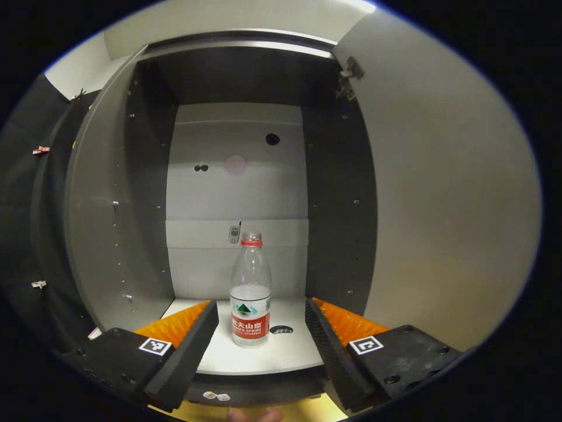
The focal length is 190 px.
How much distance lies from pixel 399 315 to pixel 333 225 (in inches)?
8.28

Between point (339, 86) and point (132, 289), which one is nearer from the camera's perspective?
point (132, 289)

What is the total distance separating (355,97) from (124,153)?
1.195 feet

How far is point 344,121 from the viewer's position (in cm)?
26.5

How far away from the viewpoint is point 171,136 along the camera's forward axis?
1.292ft

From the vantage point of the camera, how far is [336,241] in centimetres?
31.5

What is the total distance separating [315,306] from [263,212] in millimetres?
321

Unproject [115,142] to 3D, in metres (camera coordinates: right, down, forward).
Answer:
(-0.230, -0.114, 0.170)

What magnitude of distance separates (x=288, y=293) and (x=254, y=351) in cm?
24.0

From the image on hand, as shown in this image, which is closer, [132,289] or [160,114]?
[132,289]

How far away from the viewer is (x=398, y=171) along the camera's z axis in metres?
0.168

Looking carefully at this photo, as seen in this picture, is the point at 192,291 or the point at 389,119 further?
the point at 192,291

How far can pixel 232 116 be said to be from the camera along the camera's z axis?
42.9 centimetres

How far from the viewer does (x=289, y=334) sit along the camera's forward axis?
0.938 ft

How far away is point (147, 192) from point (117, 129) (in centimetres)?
16.4

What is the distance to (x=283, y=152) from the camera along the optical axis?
0.454 meters

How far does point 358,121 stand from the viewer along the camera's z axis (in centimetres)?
22.7

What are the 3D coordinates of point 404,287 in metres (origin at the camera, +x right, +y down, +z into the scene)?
(0.130, 0.086, 0.146)

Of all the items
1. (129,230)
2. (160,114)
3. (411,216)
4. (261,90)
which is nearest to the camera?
(411,216)

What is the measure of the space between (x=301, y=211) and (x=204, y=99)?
431 millimetres

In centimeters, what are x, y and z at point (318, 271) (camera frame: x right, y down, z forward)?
(8.4, 14.8, 38.5)

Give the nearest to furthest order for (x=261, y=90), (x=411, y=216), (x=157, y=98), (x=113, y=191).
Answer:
(x=411, y=216), (x=113, y=191), (x=157, y=98), (x=261, y=90)

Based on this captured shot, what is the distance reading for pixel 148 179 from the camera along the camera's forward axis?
29.5 centimetres
